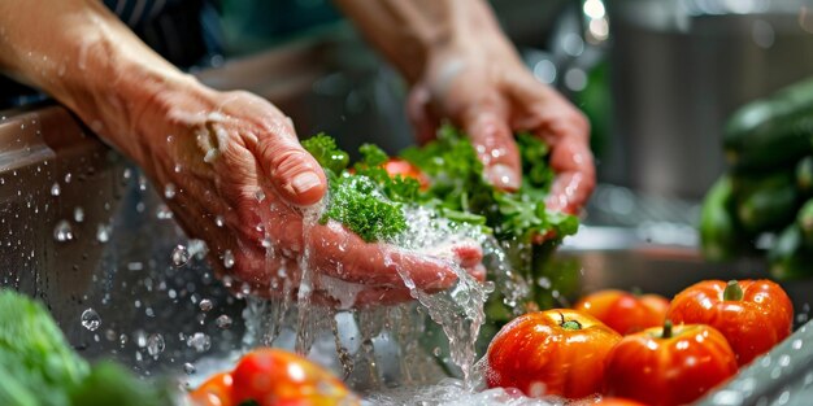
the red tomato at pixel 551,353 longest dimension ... 7.0 cm
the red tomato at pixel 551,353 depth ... 96.9 cm
